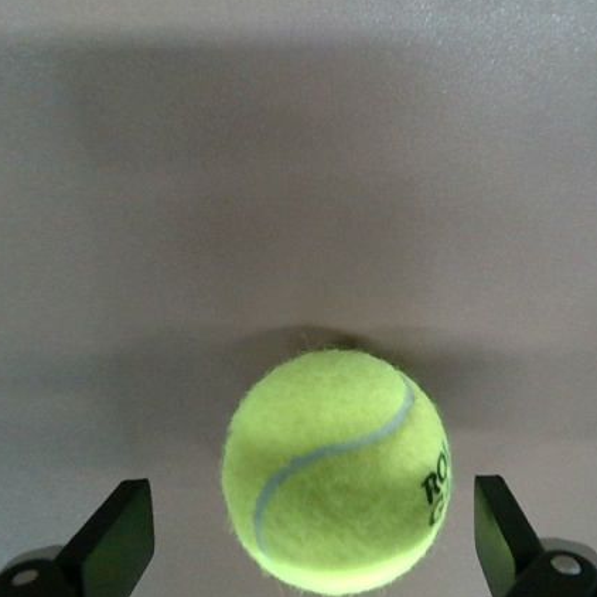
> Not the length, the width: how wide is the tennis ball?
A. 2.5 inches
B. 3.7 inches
A.
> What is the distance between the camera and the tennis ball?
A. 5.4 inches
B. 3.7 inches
A.
